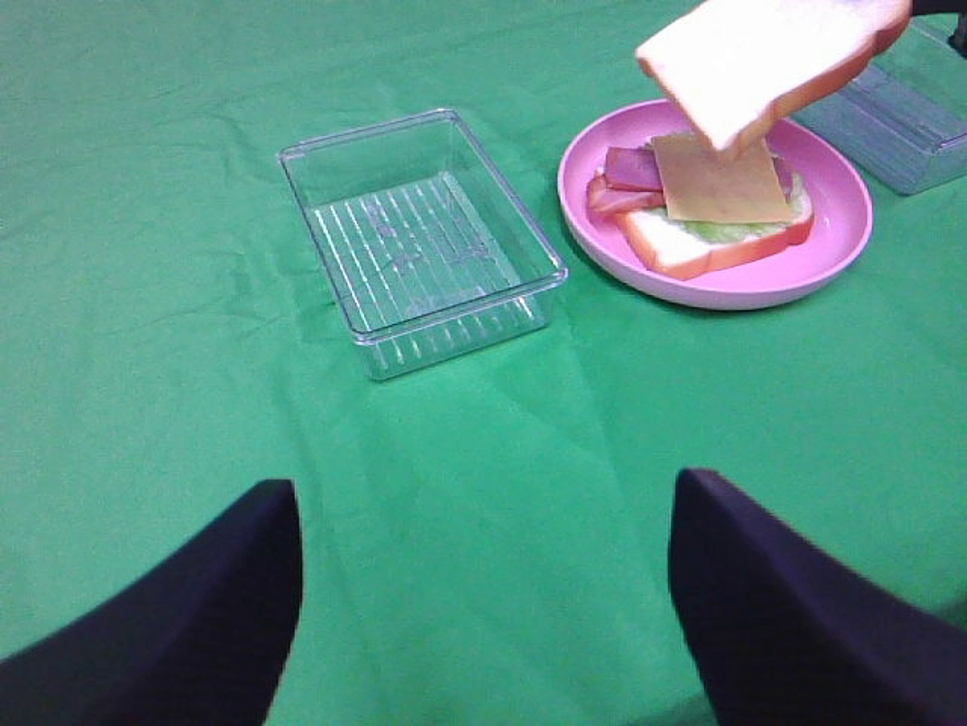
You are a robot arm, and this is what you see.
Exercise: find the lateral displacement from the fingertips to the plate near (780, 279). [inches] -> right 8.0
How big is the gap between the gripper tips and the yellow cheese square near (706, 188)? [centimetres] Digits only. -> 44.2
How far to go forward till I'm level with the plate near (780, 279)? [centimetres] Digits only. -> 37.0
